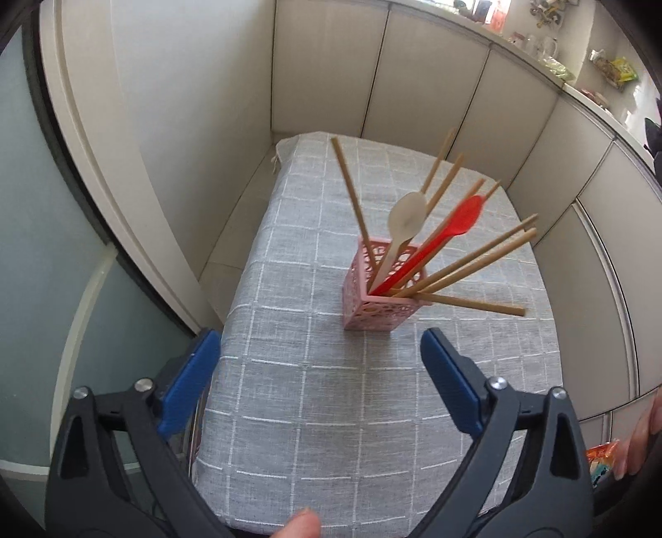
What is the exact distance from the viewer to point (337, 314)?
1.051 ft

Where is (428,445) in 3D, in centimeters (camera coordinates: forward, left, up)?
(23.0, -13.4, -22.7)

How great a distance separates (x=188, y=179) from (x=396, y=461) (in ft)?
2.08

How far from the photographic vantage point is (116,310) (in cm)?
20.9

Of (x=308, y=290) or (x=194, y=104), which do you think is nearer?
(x=308, y=290)

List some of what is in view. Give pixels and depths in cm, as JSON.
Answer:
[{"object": "red spoon", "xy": [459, 219], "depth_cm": 20.6}, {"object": "pink lattice utensil holder", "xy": [382, 286], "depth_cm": 26.3}, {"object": "grey checked cloth", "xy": [314, 373], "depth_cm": 27.4}, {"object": "white spoon", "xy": [407, 215], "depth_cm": 22.9}]

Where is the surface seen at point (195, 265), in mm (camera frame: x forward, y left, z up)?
(628, 330, -12)

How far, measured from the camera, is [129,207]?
202 mm

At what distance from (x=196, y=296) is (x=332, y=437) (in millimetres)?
314

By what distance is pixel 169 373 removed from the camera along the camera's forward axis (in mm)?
66

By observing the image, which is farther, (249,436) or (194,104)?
(194,104)

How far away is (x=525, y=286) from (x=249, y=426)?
20.78 inches

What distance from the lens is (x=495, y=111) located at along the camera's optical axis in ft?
2.35

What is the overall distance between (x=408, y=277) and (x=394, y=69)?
85.4 cm

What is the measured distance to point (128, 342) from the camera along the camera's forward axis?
23.7 cm

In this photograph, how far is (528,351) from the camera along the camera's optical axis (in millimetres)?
307

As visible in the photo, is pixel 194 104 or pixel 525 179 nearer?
pixel 194 104

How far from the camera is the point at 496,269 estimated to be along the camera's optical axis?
0.40 m
